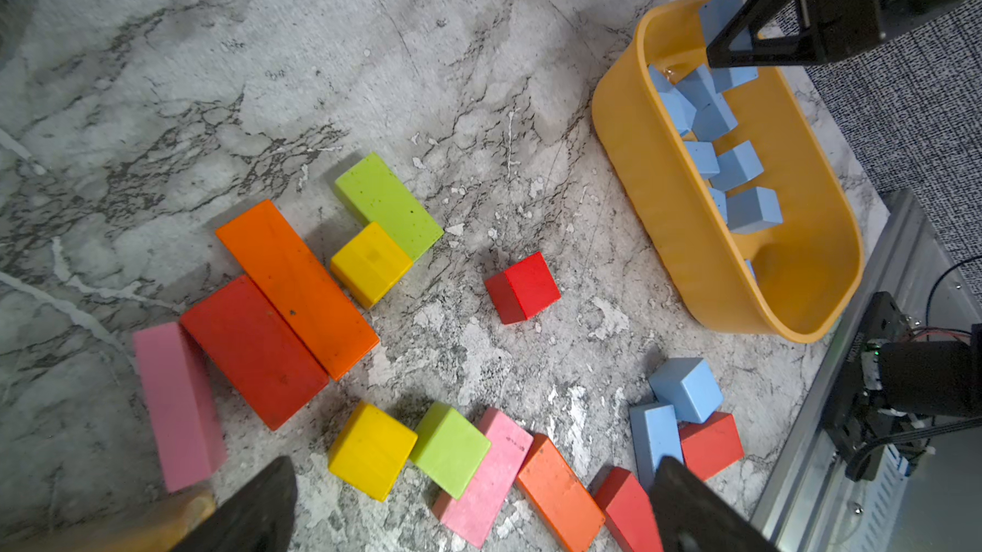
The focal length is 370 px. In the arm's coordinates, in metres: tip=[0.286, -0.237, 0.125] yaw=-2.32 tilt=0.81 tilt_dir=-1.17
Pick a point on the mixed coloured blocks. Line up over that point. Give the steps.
Mixed coloured blocks: pixel (295, 284)
Spot straight below the gripper: (398, 427)
Offset right in the picture ≈ -0.049 m
Offset up in the picture ≈ 0.061 m
Picture right, in the arm's axes = (cos(yaw), sin(yaw)) = (cos(-2.32), sin(-2.32)) = (-0.681, -0.732)
Picture up, in the arm's axes = (-sin(yaw), cos(yaw)) = (0.732, -0.681)
Move = offset right × picture right + offset up × picture up = -0.049 × (-0.681, -0.732) + 0.061 × (0.732, -0.681) = (0.078, -0.006) m
Target = tip + move = (0.286, -0.237) + (0.078, -0.006) = (0.364, -0.243) m
Length of the move = √(0.078² + (-0.006)²) = 0.078 m
Lined up before moving (within 0.02 m)? 0.078 ≥ 0.02, so no
